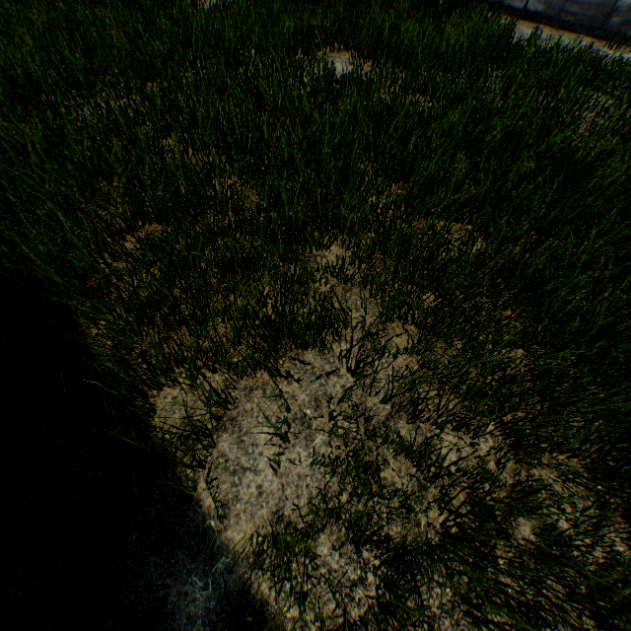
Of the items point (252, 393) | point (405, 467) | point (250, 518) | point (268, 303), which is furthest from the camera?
point (268, 303)

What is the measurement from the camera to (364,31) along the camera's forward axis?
6.17 meters

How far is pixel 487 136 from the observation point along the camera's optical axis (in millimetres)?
4496

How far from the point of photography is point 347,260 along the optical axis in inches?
138

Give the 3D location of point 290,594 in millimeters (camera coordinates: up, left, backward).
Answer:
(-1448, 131, -1641)

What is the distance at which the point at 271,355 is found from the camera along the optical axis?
266 cm

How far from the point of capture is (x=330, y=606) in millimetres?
1952

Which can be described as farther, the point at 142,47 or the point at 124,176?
the point at 142,47

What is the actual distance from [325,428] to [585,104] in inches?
266

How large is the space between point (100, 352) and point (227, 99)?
4.25 m

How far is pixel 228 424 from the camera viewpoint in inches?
99.3

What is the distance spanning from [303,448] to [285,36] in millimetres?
7553

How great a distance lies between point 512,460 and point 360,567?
4.55ft

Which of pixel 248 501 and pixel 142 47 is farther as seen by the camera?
pixel 142 47

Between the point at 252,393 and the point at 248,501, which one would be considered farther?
the point at 252,393

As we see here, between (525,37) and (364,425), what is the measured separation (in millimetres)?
10247

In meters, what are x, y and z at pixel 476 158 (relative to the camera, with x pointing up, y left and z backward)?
(2.04, -2.09, -4.09)

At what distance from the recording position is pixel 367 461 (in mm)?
2250

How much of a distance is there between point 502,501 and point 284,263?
2.77 meters

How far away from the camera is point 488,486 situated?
234 cm

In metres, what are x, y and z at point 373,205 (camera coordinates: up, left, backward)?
(1.20, -0.63, -3.45)

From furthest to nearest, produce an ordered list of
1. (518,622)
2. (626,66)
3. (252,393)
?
(626,66) > (252,393) > (518,622)

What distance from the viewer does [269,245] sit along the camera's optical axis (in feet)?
10.8
